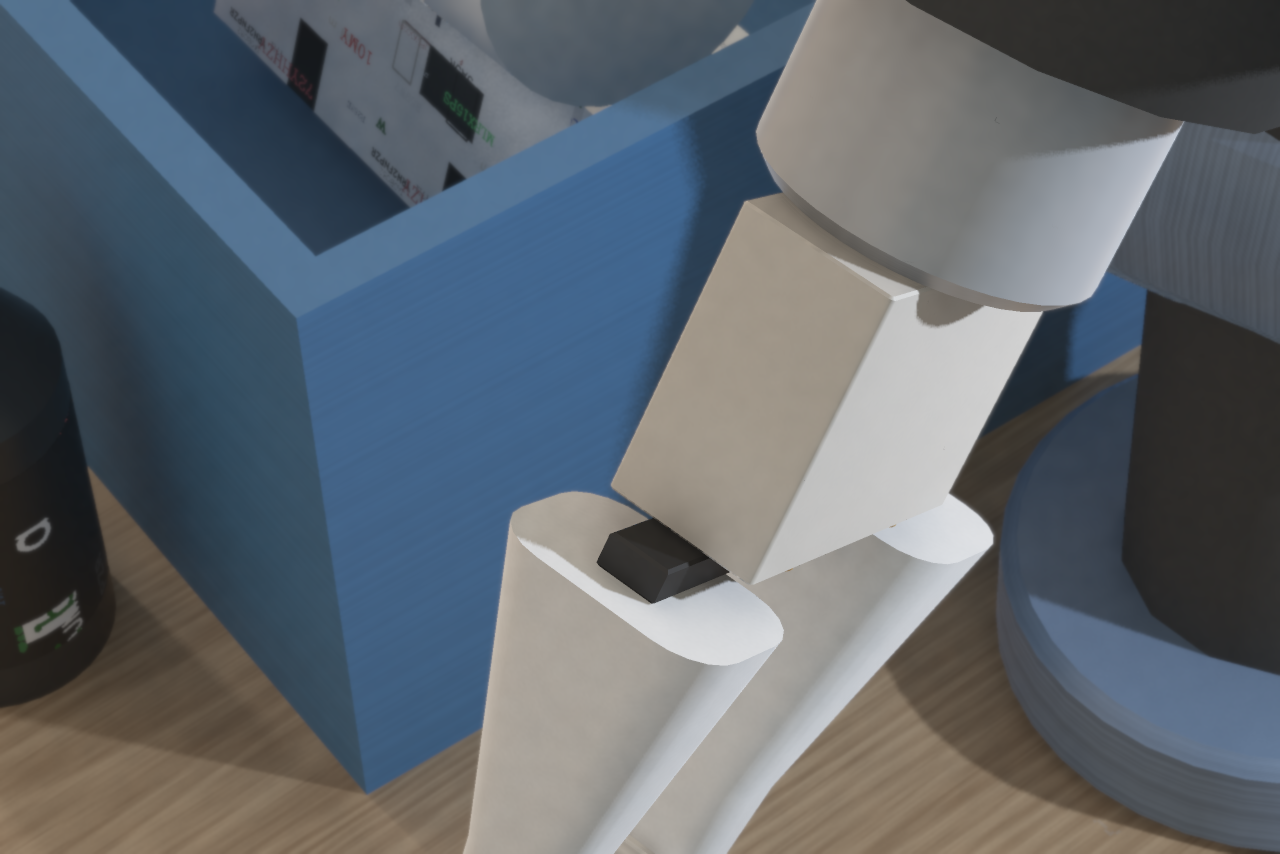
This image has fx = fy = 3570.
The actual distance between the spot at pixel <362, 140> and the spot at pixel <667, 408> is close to 0.51 metres.
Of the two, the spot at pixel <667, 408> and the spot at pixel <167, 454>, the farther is the spot at pixel <167, 454>.
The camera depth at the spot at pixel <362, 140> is 1.01 metres.
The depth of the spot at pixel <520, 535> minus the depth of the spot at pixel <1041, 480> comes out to -0.40 metres.
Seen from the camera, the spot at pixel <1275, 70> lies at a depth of 0.48 metres.
